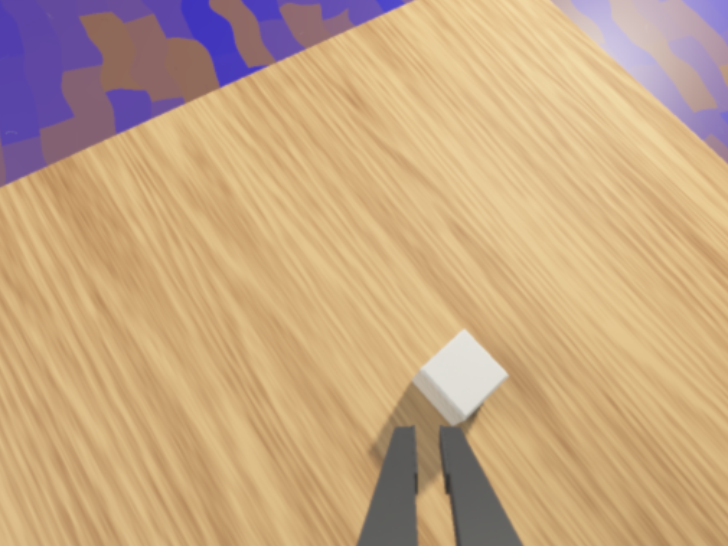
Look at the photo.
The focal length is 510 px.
So how far is the spot at [717, 157] from the cube at [459, 378]? (in centimetres) Answer: 19.2 cm
I'm wondering how far the spot at [339, 313] is from the spot at [153, 251]. (in centimetres) Answer: 8.2 cm
Tell me the distance between the spot at [136, 199] and the spot at [189, 525]. (in centimetres) Answer: 13.3 cm
